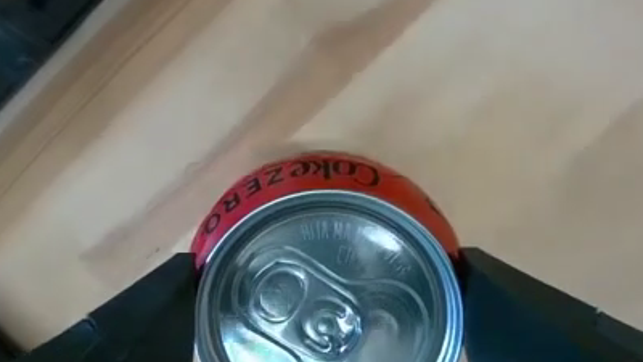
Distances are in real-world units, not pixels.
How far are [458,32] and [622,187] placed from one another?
9.4 cm

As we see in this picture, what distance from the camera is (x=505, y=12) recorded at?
21.3cm

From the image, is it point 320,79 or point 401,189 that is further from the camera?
point 320,79

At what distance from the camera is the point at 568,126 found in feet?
0.724

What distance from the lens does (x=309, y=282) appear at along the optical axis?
9.8 centimetres

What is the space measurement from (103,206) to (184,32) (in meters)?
0.080

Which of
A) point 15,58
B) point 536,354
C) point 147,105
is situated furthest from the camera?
point 147,105

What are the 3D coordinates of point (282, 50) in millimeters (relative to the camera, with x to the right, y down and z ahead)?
(-16, -52, 209)

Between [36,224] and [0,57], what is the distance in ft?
0.239

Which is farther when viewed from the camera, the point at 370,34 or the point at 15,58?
the point at 370,34

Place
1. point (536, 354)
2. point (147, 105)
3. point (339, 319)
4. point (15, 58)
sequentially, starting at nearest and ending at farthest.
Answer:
point (536, 354), point (339, 319), point (15, 58), point (147, 105)

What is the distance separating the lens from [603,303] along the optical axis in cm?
23.3

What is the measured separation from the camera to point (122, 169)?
0.697ft

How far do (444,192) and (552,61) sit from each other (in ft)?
0.220

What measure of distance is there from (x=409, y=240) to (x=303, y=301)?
0.075 feet

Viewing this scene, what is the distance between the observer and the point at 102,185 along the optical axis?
213 millimetres

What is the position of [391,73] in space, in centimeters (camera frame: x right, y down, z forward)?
(2.8, -4.3, 21.3)

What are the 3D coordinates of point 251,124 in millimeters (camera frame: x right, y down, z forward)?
(-29, -23, 213)

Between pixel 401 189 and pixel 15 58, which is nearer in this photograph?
pixel 401 189

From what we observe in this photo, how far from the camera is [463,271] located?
10.1 cm

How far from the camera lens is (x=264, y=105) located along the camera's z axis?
0.696 feet

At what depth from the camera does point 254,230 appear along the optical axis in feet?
0.314

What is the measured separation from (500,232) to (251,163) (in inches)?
4.28
